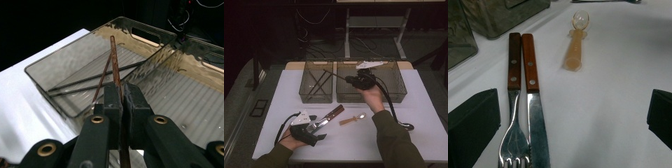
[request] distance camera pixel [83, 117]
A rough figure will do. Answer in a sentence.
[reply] Along the camera's viewing axis, pixel [83, 117] is 20cm out.
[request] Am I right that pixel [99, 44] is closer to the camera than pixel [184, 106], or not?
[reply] No.
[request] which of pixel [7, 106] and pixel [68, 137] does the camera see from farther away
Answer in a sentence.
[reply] Of pixel [7, 106] and pixel [68, 137], the more remote from the camera is pixel [7, 106].
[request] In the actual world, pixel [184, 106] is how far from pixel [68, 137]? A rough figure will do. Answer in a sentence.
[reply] As the crow flies, pixel [184, 106] to pixel [68, 137] is 21cm.
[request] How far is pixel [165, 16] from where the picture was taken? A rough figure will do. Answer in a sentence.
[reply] Along the camera's viewing axis, pixel [165, 16] is 111cm out.
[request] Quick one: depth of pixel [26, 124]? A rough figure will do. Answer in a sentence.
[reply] In this image, the depth of pixel [26, 124] is roughly 27cm.
